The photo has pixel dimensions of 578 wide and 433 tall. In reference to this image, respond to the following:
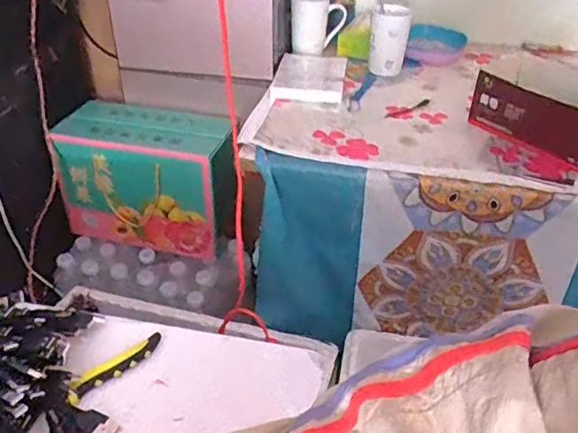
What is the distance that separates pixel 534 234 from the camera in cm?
81.9

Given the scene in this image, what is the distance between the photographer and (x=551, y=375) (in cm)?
27.9

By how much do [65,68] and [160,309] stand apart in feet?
1.622

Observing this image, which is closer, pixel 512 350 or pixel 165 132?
pixel 512 350

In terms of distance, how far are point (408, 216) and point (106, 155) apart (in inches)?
21.52

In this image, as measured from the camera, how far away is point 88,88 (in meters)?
1.143

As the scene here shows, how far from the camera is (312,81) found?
1.096 m

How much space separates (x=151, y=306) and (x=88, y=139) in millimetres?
322

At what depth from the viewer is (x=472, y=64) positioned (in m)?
1.121

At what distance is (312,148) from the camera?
0.856m

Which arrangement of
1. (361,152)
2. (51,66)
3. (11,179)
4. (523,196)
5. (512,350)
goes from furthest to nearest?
1. (51,66)
2. (11,179)
3. (361,152)
4. (523,196)
5. (512,350)

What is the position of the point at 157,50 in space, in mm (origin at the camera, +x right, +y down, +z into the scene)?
(-261, -329, 1120)

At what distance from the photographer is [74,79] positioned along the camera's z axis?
1110 millimetres

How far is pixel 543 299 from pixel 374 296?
0.856 feet

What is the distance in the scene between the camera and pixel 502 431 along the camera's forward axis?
0.269 metres

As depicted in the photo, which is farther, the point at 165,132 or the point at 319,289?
the point at 165,132

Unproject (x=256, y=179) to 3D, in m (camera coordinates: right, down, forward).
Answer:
(-0.050, -0.056, 0.863)

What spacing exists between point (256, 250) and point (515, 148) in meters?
0.435

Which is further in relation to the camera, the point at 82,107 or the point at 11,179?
the point at 82,107

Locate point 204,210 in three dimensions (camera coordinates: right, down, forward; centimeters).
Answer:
(-15.3, -1.0, 103.1)

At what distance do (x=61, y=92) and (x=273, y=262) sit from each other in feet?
1.796

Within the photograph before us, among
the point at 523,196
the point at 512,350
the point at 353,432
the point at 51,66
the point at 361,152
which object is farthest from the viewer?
the point at 51,66

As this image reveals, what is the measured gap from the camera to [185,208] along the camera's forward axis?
104.1cm
